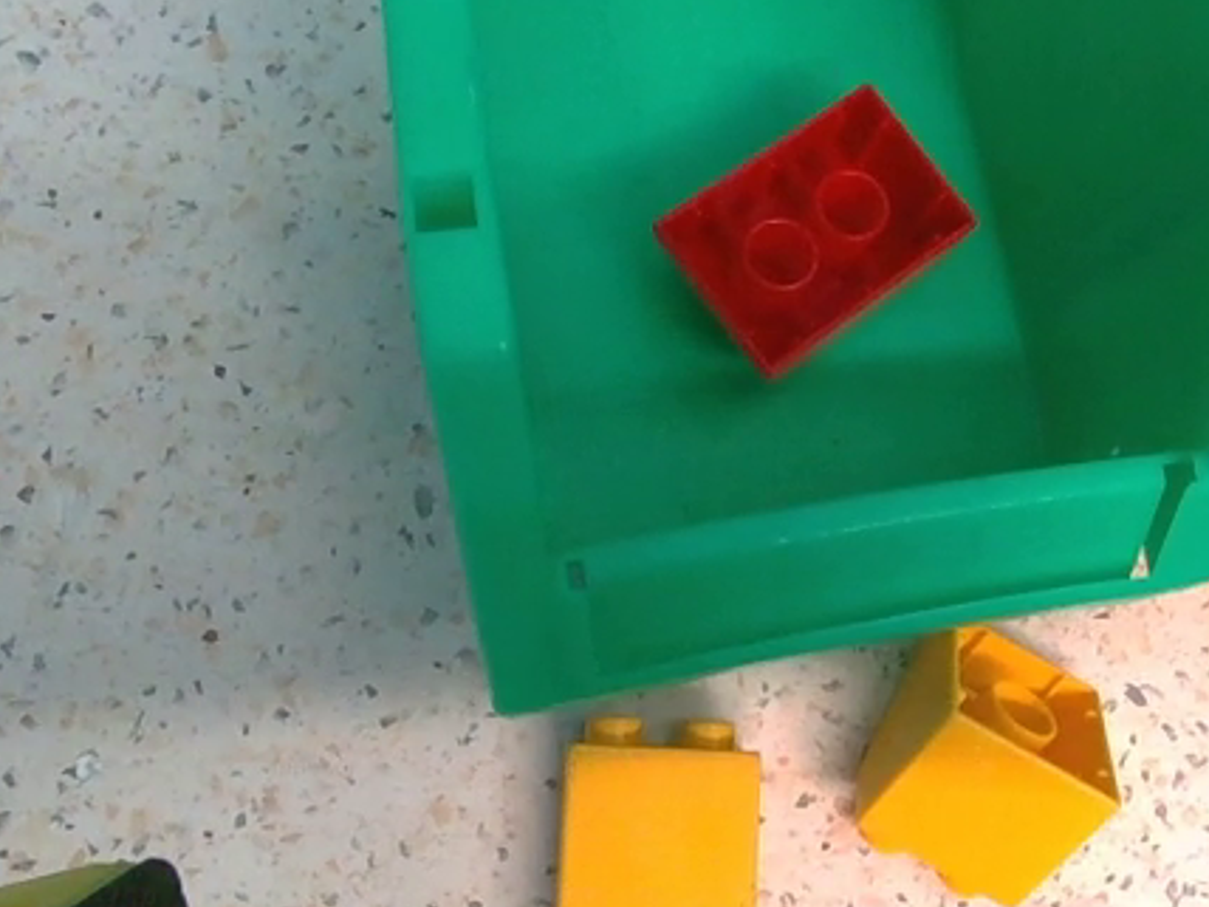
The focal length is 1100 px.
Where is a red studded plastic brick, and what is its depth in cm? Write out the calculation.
Pixel: (831, 216)
Edge pixels: (762, 154), (874, 303)
Apparent span = √((874 − 762)² + (303 − 154)²) = 186 px
Actual span ≈ 3.2 cm
Distance = focal length × actual span / apparent span = 1100 × 3.2 / 186 = 18.9 cm
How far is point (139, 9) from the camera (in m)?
0.20
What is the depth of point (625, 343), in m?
0.20
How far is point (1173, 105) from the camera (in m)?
0.16
